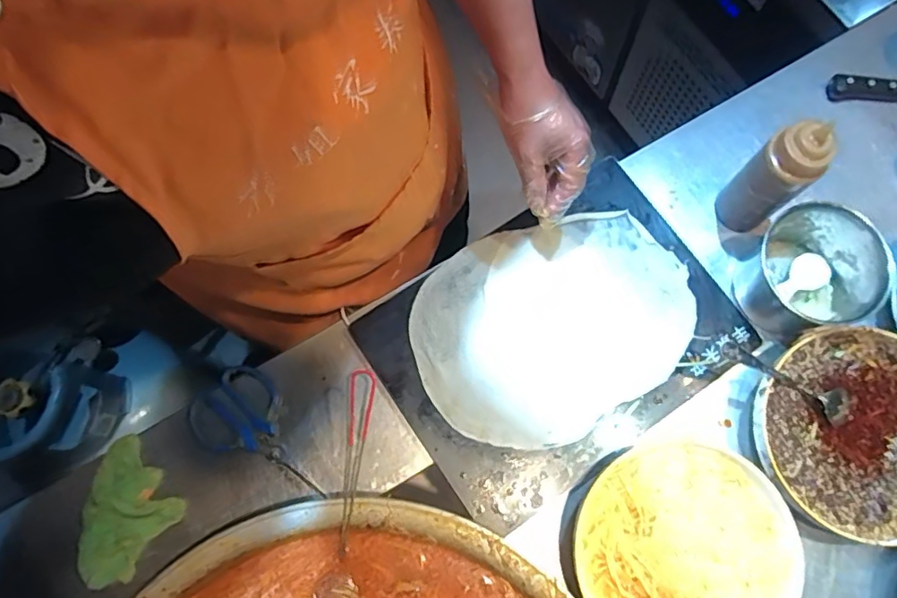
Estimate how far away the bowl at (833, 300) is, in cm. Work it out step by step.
Edge pixels: (733, 279), (893, 279)
True size ≈ 18.9 cm
Apparent size = 893 - 733 = 160 px
Focal length ≈ 560 px
Depth = focal length × true size / apparent size = 560 × 18.9 / 160 = 66.2 cm
